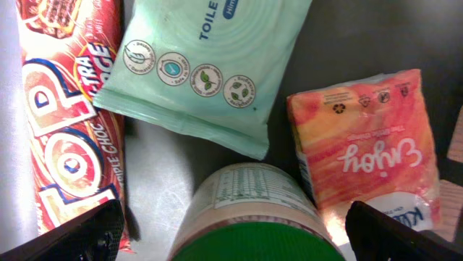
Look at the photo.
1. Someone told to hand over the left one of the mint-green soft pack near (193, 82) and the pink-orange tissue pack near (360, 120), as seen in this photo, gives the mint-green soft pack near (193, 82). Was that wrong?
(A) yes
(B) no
B
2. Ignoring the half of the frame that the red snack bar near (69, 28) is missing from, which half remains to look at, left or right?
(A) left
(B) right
A
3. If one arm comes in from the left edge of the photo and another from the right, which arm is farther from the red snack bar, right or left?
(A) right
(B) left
A
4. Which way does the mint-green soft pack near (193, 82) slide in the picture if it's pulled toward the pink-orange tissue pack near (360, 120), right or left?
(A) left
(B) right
B
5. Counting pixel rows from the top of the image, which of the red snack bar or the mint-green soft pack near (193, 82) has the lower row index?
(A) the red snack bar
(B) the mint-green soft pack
A
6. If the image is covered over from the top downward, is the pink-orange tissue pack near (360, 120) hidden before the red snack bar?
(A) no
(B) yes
A
